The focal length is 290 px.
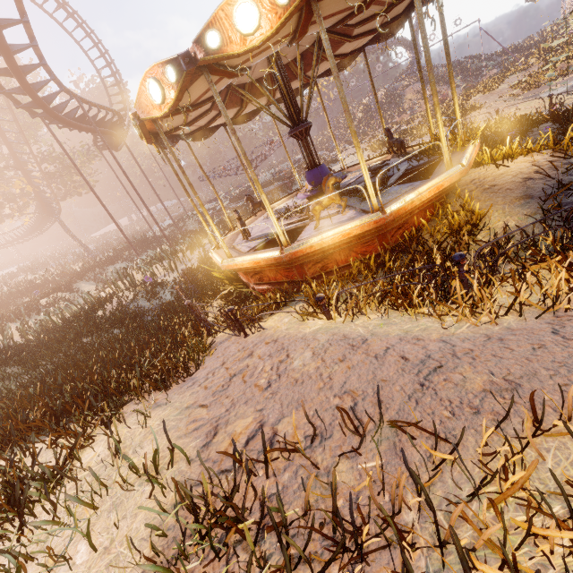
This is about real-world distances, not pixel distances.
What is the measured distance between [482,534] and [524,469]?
0.44 metres

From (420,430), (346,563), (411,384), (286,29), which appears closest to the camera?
(346,563)

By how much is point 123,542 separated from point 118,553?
8 centimetres

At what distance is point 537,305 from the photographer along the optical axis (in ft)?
10.1

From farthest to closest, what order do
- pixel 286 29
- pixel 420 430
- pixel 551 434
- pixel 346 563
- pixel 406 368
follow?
pixel 286 29 > pixel 406 368 > pixel 420 430 > pixel 551 434 > pixel 346 563

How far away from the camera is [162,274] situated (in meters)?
15.0

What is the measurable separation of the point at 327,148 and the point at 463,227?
157 feet

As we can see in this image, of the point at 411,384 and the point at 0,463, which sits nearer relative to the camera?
the point at 411,384

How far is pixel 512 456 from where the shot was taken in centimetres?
165

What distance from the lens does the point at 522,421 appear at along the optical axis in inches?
72.4

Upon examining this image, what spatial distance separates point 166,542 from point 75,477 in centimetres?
140

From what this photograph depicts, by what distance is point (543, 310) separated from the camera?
305 centimetres

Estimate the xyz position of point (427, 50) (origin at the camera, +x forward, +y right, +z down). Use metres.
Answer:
(5.03, 2.48, -4.14)

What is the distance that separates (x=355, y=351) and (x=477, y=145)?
21.0ft

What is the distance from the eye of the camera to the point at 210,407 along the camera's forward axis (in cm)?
355

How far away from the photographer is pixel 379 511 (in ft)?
5.87

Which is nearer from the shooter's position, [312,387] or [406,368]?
[406,368]

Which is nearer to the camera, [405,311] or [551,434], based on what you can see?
[551,434]

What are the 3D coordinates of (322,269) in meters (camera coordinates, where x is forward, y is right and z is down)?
(6.30, 0.80, -0.36)

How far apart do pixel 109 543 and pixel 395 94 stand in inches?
2164

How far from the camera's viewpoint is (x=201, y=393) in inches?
158

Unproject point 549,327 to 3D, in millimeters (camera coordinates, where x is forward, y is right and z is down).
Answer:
(2785, 2555, 396)

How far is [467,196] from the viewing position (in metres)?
5.93
